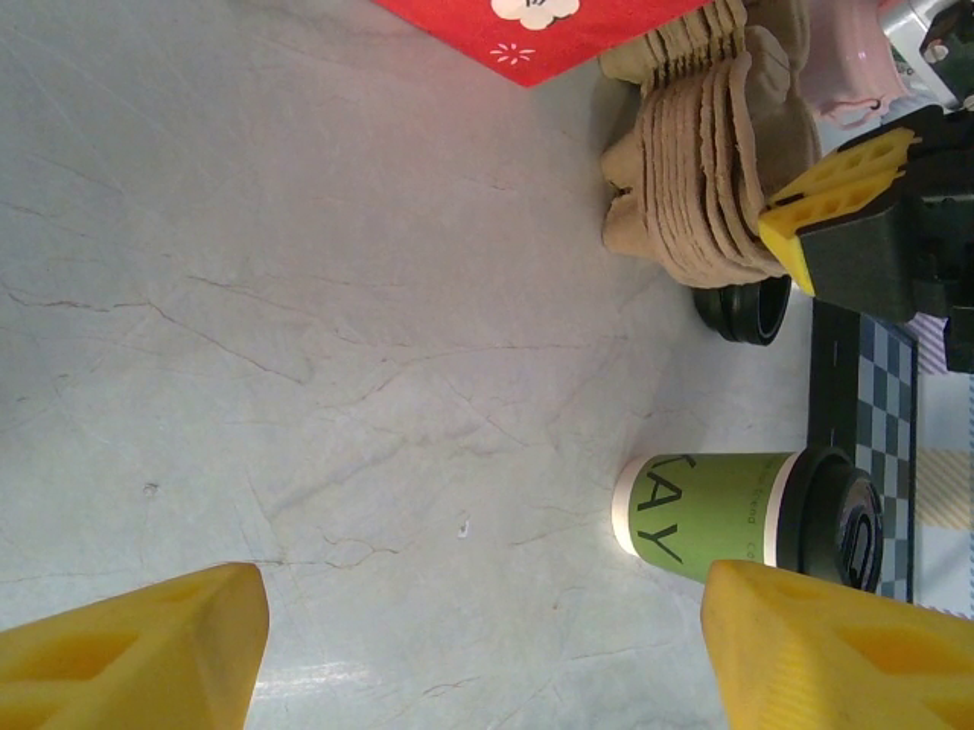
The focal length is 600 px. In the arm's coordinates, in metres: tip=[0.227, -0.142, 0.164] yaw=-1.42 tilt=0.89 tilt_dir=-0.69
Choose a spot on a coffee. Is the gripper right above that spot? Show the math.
Coffee: at (716, 513)
Where the gripper would land: (183, 501)
Gap right in the picture ≈ 0.226 m
Gap up in the picture ≈ -0.020 m
Picture right, in the arm's axes = (cos(yaw), sin(yaw)) = (cos(-1.42), sin(-1.42)) = (0.150, -0.989)
Picture up, in the arm's axes = (-sin(yaw), cos(yaw)) = (0.989, 0.150)
Move = gap right · picture right + gap up · picture up = 0.226 · (0.150, -0.989) + (-0.020) · (0.989, 0.150) = (0.014, -0.227) m
Goal = tip + move = (0.227, -0.142) + (0.014, -0.227) = (0.241, -0.369) m
Distance to move = √(0.014² + (-0.227)²) = 0.227 m
Lined up (within 0.02 m)? 0.227 ≥ 0.02, so no
